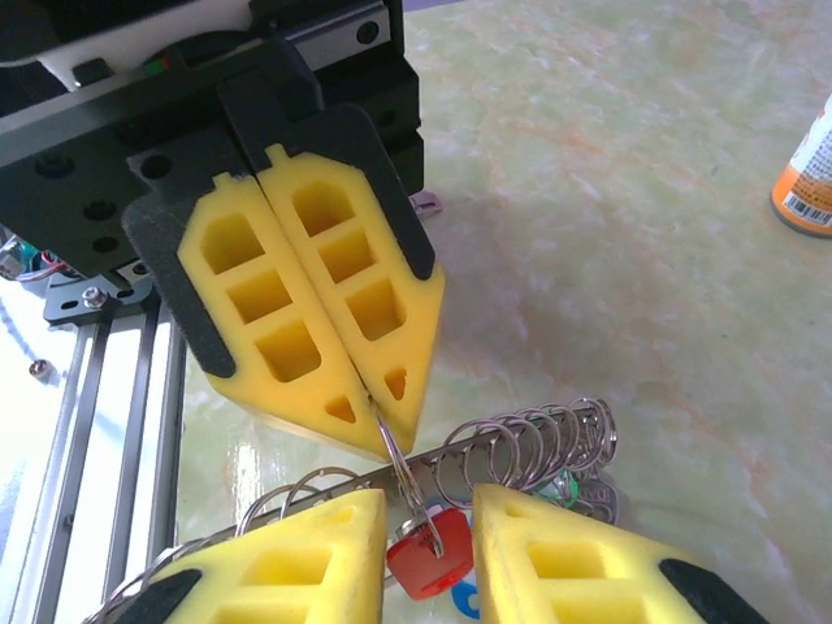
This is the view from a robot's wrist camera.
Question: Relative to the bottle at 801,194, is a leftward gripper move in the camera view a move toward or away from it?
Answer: away from

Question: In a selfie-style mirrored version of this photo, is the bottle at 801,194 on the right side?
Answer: no

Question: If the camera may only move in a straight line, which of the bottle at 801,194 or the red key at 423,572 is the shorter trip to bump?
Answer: the red key

